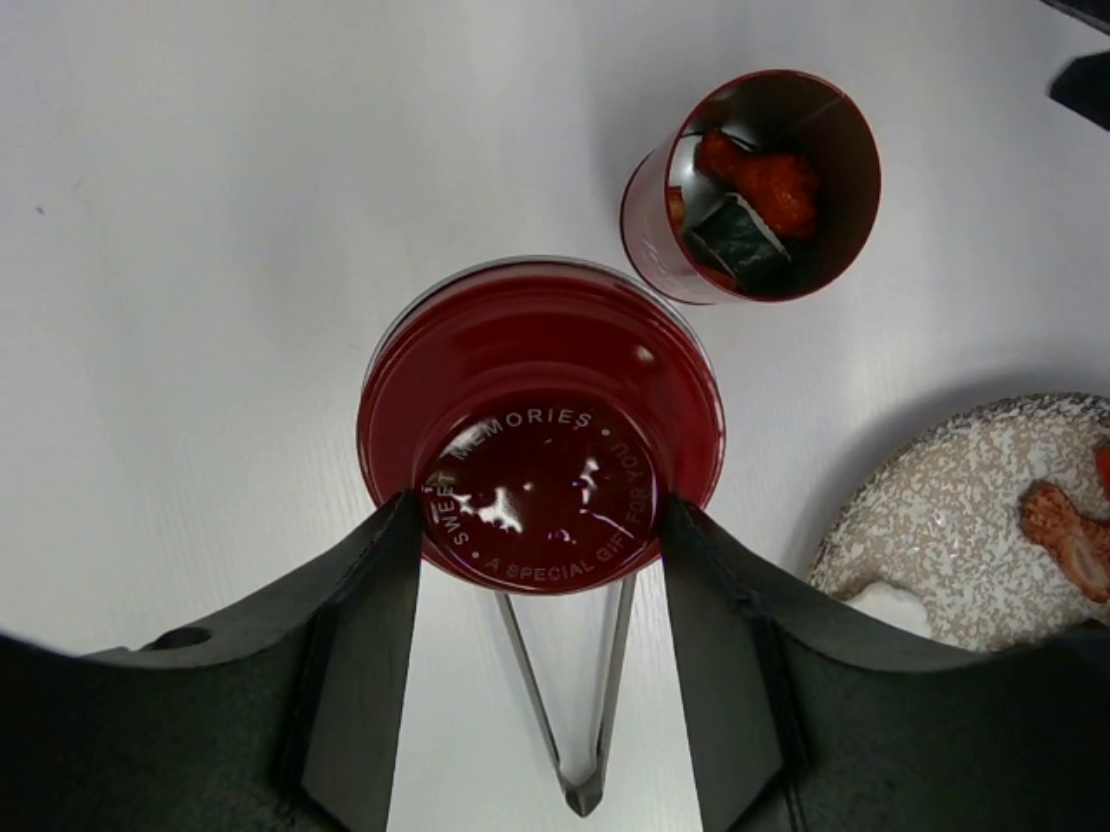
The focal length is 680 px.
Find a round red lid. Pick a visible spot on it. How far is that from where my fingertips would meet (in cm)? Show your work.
Where the fingertips would meet: at (548, 510), depth ≈ 14.9 cm
Round red lid: at (541, 425), depth ≈ 13.1 cm
Forward = object depth − fingertip depth = 13.1 − 14.9 = -1.8 cm
Right of the fingertips ≈ -0.1 cm
Down from the fingertips ≈ -1.9 cm
Straight-line distance = √(forward² + right² + down²) = √((-1.8)² + (-0.1)² + (-1.9)²) = 2.6 cm
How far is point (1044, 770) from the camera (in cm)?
3.9
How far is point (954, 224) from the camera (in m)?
0.356
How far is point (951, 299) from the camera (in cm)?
36.2
